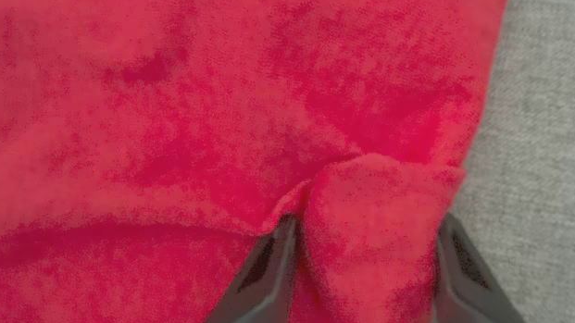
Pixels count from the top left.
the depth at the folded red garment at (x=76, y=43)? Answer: Approximately 12.2 cm.
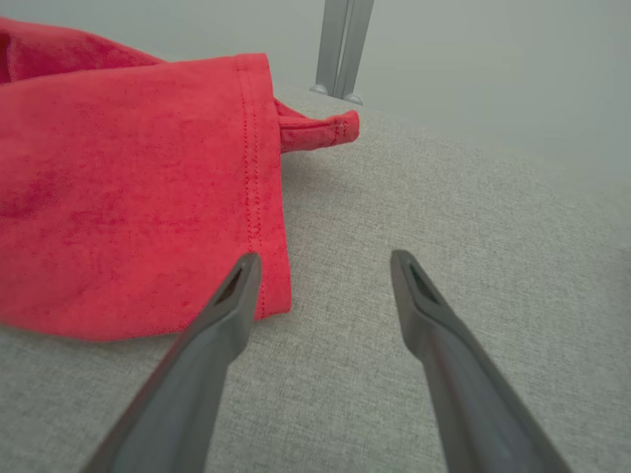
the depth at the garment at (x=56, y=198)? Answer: Approximately 13.3 cm.
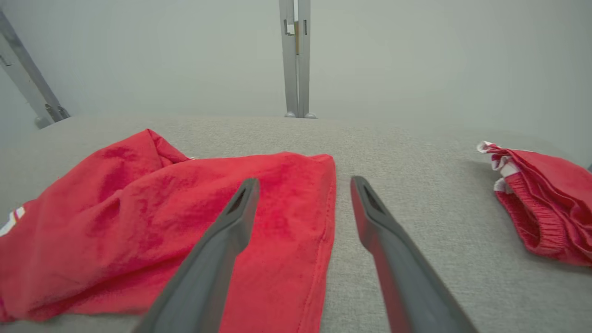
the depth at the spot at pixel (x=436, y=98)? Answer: Approximately 65.3 cm.
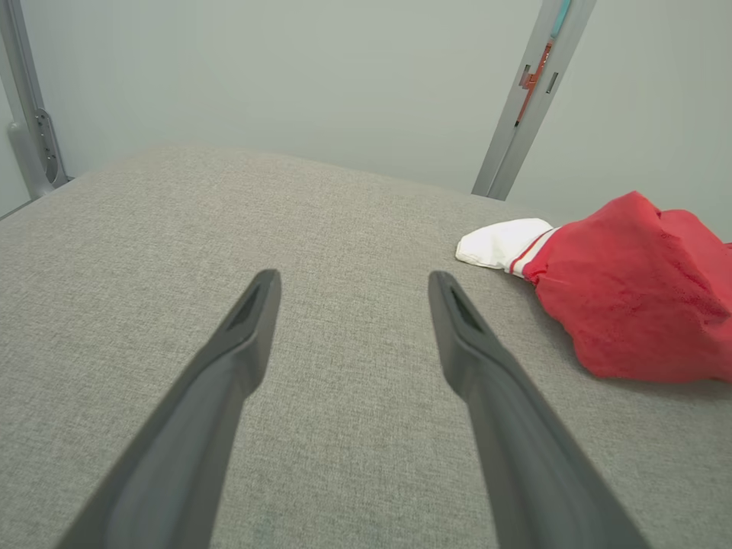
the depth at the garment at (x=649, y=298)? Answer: Approximately 23.1 cm.
